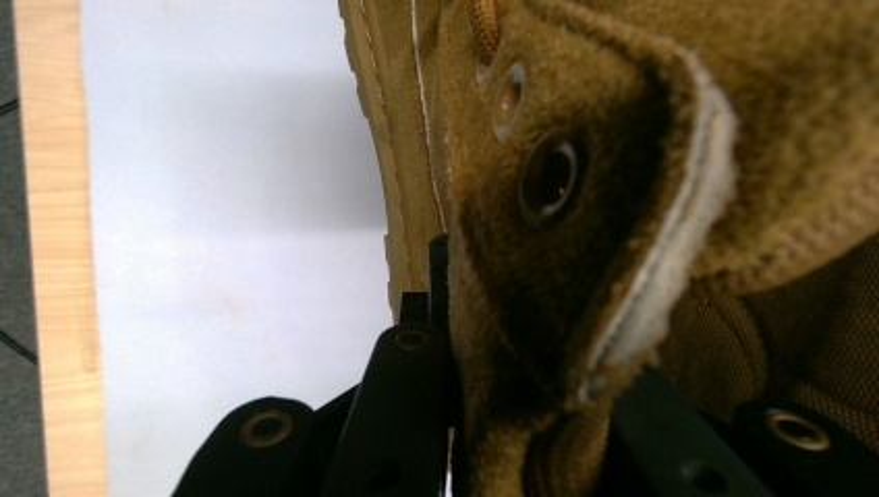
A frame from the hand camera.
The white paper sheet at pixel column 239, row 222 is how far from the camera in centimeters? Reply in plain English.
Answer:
The depth is 34.8 cm.
